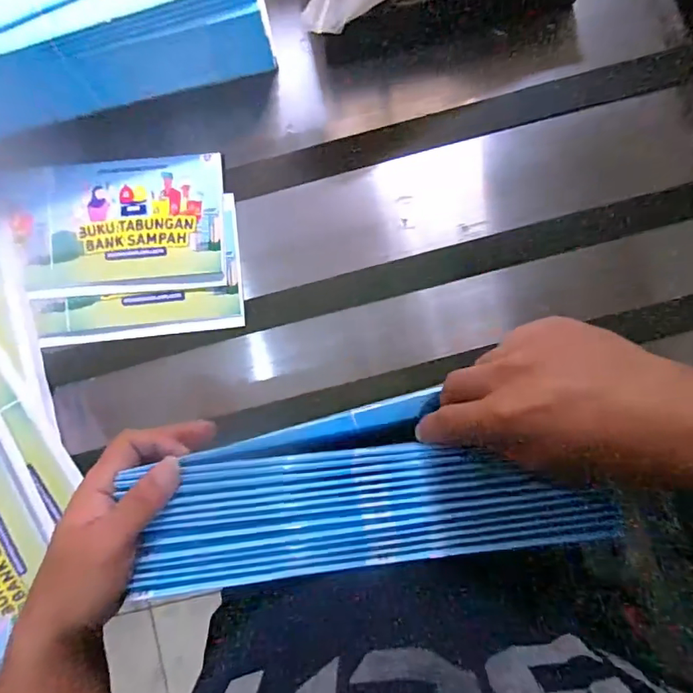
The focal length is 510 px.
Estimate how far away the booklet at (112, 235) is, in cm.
43.8
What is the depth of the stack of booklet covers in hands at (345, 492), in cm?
32.7
